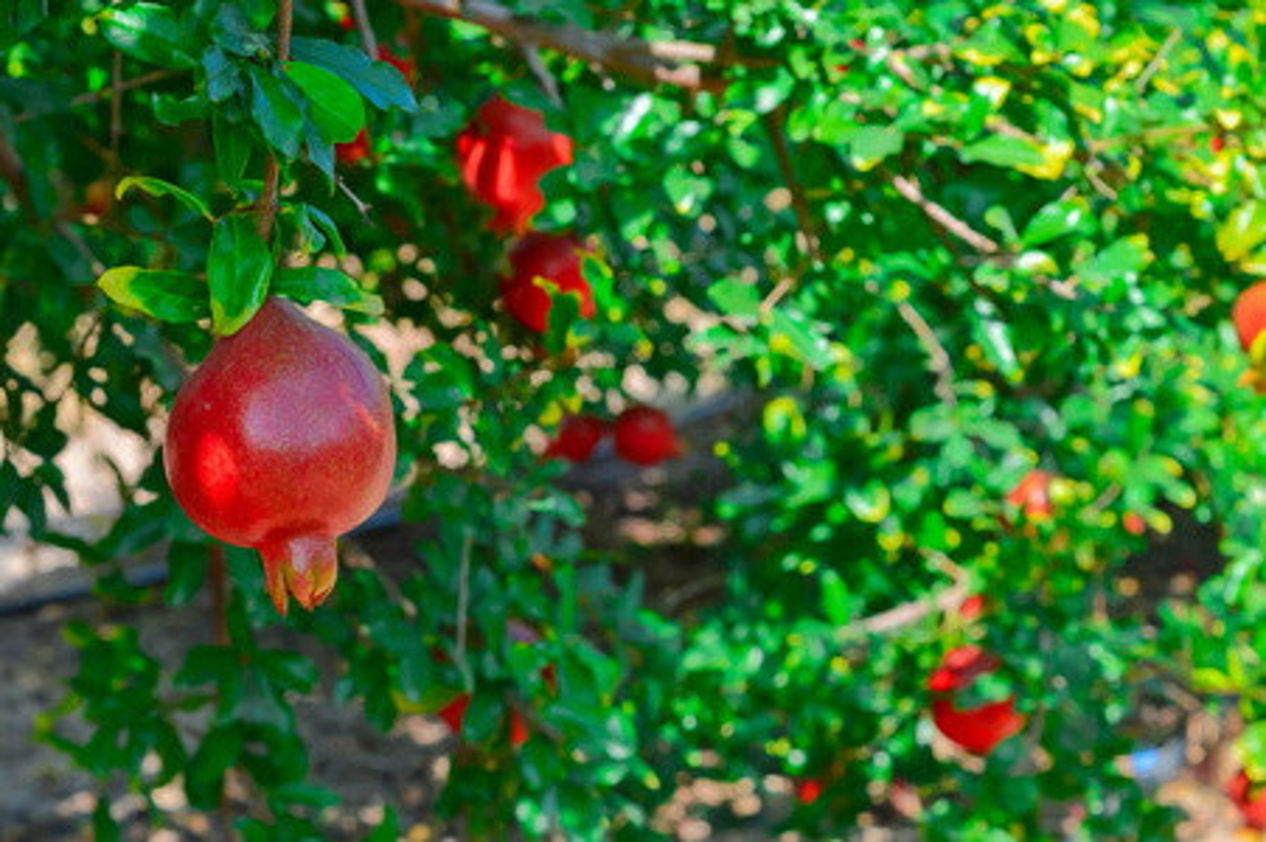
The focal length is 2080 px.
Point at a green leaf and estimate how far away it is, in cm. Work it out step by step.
Location: (357, 71)
Opposite edges: (293, 40), (416, 102)
Size in pixels = √((416 − 293)² + (102 − 40)²) = 138 px
Real size ≈ 5.1 cm
Depth = focal length × real size ÷ size in pixels = 2080 × 5.1 ÷ 138 = 76.9 cm
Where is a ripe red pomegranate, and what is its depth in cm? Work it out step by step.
Location: (282, 447)
Opposite edges: (276, 298), (284, 613)
Size in pixels = √((284 − 276)² + (613 − 298)²) = 315 px
Real size ≈ 11.2 cm
Depth = focal length × real size ÷ size in pixels = 2080 × 11.2 ÷ 315 = 74.0 cm
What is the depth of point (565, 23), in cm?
107.3
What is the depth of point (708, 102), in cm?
109.9
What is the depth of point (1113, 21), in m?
1.131
